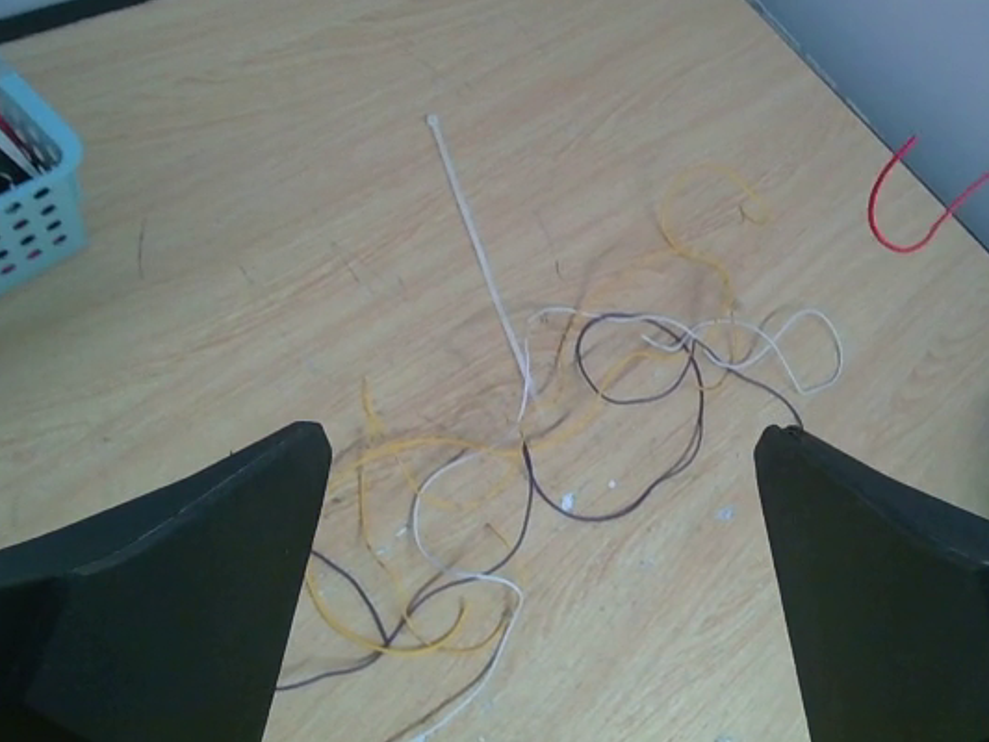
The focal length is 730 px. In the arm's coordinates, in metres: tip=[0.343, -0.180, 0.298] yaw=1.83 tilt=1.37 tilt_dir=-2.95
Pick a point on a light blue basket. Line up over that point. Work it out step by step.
Light blue basket: at (23, 230)
Where the gripper would land: (361, 628)
Offset right in the image ≈ -0.196 m
Offset up in the image ≈ 0.176 m
Image right, in the arm's axes = (cos(yaw), sin(yaw)) = (cos(1.83), sin(1.83)) = (-0.256, 0.967)
Image up, in the arm's axes = (-sin(yaw), cos(yaw)) = (-0.967, -0.256)
Move = offset right · image right + offset up · image up = -0.196 · (-0.256, 0.967) + 0.176 · (-0.967, -0.256) = (-0.120, -0.235) m
Target = tip + move = (0.343, -0.180) + (-0.120, -0.235) = (0.223, -0.415) m
Length of the move = √((-0.120)² + (-0.235)²) = 0.264 m
Already lined up (within 0.02 m)? 0.264 ≥ 0.02, so no
